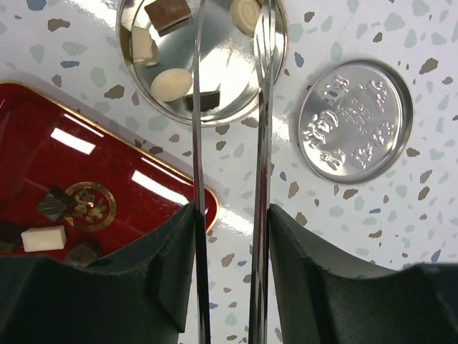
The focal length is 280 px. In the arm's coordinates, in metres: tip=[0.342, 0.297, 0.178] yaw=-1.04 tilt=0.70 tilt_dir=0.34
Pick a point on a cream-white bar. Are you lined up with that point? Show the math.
Cream-white bar: at (46, 238)
Going straight down, the gripper lands at: (209, 165)
Gap right in the picture: about -0.164 m
Gap up in the picture: about -0.068 m
Picture right, in the arm's axes = (cos(yaw), sin(yaw)) = (cos(-1.04), sin(-1.04)) = (0.506, -0.862)
Picture up, in the arm's axes = (-sin(yaw), cos(yaw)) = (0.862, 0.506)
Move = gap right * picture right + gap up * picture up = -0.164 * (0.506, -0.862) + (-0.068) * (0.862, 0.506) = (-0.142, 0.107) m
Goal = tip + move = (0.342, 0.297) + (-0.142, 0.107) = (0.200, 0.404) m
Length of the move = sqrt((-0.142)^2 + 0.107^2) = 0.178 m
Lined up (within 0.02 m)? 0.178 >= 0.02, so no
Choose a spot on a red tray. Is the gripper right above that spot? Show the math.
Red tray: at (51, 146)
Going straight down, the gripper lands at: (209, 165)
Gap right in the picture: about -0.155 m
Gap up in the picture: about 0.023 m
Picture right, in the arm's axes = (cos(yaw), sin(yaw)) = (cos(-1.04), sin(-1.04)) = (0.506, -0.862)
Picture up, in the arm's axes = (-sin(yaw), cos(yaw)) = (0.862, 0.506)
Move = gap right * picture right + gap up * picture up = -0.155 * (0.506, -0.862) + 0.023 * (0.862, 0.506) = (-0.059, 0.145) m
Goal = tip + move = (0.342, 0.297) + (-0.059, 0.145) = (0.283, 0.442) m
Length of the move = sqrt((-0.059)^2 + 0.145^2) = 0.157 m
Lined up (within 0.02 m)? 0.157 >= 0.02, so no
